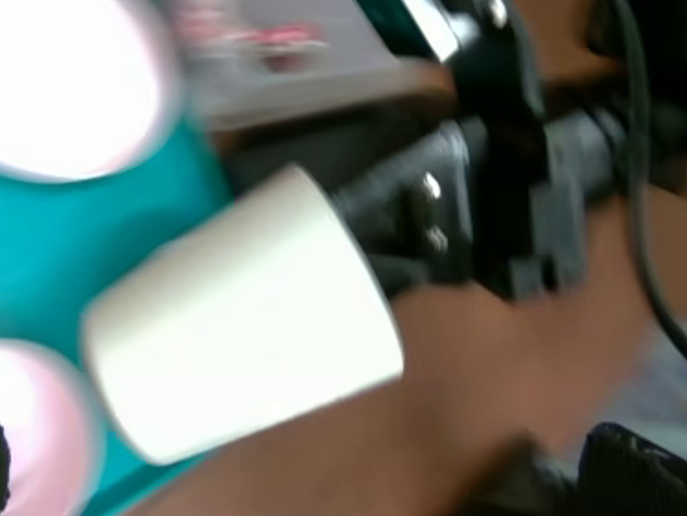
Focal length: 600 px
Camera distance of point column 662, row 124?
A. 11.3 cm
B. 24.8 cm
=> B.
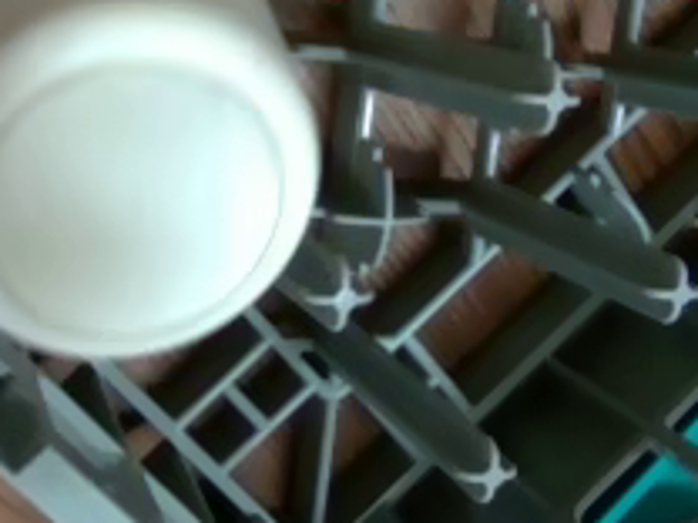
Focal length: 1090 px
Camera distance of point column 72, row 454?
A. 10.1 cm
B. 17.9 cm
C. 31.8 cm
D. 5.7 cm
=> B.
